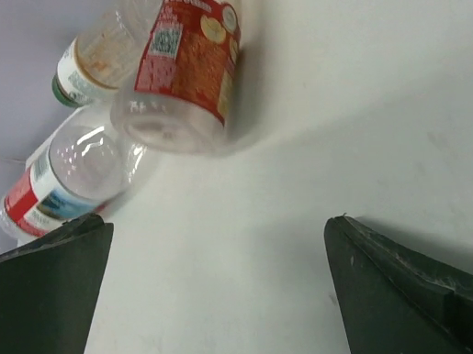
How far to go forward till I'm level with the bottle @ [97, 63]? Round it. Tell me briefly.
About 16 centimeters along the axis.
How far laterally do the gripper fingers have to travel to be aligned with the bottle @ [97, 63]? Round it. Answer in a sentence.
It comes to 9 centimeters left.
